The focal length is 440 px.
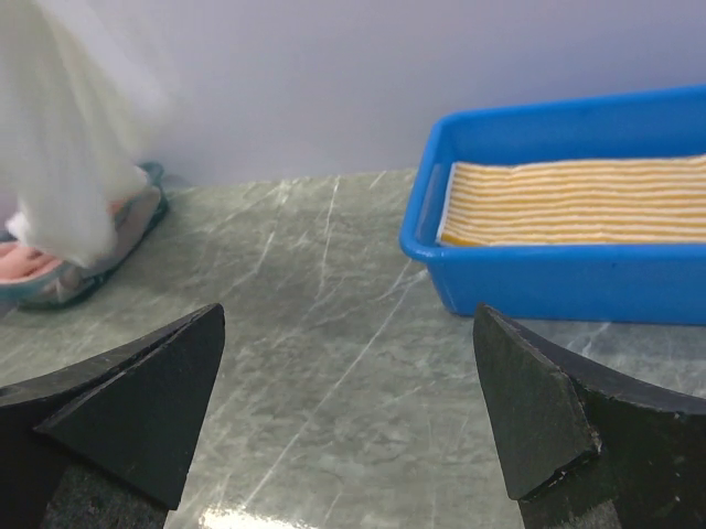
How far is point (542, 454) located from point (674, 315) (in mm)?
428

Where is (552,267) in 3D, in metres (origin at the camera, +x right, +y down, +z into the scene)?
(0.177, 0.004, 0.400)

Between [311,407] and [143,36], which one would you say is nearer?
[311,407]

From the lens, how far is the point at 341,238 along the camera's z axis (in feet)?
2.236

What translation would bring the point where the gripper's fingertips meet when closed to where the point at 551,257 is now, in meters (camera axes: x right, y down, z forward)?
(0.172, -0.023, 0.232)

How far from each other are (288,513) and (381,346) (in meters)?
0.196

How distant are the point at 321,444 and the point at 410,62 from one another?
55.2 centimetres

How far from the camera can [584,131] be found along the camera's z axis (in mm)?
577

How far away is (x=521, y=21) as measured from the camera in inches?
23.04

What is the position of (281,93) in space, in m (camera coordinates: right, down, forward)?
(-0.139, -0.294, 0.748)

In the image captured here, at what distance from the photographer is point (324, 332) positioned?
0.547 meters

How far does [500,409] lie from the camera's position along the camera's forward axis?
0.120 m

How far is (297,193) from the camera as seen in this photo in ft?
2.690

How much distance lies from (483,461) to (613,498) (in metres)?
0.358

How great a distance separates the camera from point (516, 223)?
520 mm

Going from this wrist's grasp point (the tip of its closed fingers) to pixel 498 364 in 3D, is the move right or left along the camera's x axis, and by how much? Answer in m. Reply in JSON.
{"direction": "right", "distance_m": 0.044}

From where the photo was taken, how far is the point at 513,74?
0.635 m

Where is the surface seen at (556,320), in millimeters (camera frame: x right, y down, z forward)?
(215, 63, 476)

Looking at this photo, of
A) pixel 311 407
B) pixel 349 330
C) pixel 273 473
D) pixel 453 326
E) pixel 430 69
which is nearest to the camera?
pixel 273 473

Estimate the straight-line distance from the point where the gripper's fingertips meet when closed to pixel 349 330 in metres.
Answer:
0.397

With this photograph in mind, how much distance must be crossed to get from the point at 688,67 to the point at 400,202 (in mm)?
432

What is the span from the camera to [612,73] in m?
0.601

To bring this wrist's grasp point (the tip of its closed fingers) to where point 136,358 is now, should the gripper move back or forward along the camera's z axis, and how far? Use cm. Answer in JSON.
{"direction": "back", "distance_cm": 5.4}

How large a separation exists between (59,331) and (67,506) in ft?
2.476

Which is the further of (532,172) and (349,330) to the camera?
(532,172)

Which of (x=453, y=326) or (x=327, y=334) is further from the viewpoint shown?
(x=327, y=334)

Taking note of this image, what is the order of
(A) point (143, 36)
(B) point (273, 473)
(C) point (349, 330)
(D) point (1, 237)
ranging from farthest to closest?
1. (D) point (1, 237)
2. (A) point (143, 36)
3. (C) point (349, 330)
4. (B) point (273, 473)
